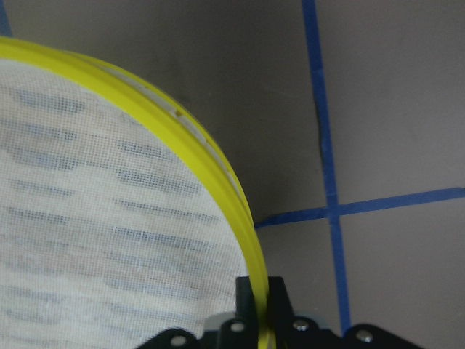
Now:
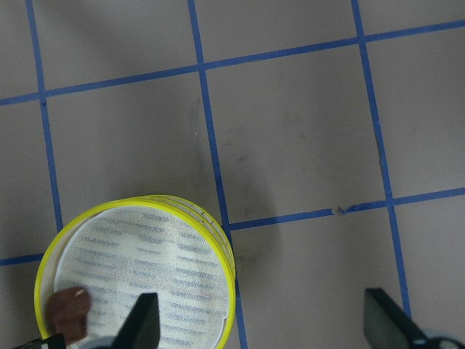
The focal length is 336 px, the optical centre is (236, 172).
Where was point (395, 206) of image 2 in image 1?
[342, 217]
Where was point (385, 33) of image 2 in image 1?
out of view
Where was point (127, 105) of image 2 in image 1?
out of view
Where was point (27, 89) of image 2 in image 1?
out of view
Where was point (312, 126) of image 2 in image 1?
[203, 81]
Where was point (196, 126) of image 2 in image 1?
out of view
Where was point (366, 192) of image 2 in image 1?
[294, 194]
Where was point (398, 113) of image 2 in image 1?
[359, 55]
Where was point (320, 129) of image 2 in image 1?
[216, 85]
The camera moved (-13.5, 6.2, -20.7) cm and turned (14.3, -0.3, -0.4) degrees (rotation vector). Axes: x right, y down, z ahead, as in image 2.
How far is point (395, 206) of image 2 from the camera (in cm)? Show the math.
In image 1: (342, 217)
Lens distortion: small
With the camera's turn undone = (342, 217) rotated by (-14.3, 0.3, 0.4) degrees = (351, 308)
Shift in y = 308 - 206 = 102 px
Pixels from centre = 308 - 172 = 136 px
Depth = (focal length * move down - pixels from centre * move ahead) / shift = (336 * 6.2 - 136 * (-20.7)) / 102 = (2083.2 - (-2815.2)) / 102 = 4898.4 / 102 = 48.0 cm
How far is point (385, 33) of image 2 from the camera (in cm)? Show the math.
In image 1: out of view, so can't triangulate
Depth by eye: about 48.8 cm
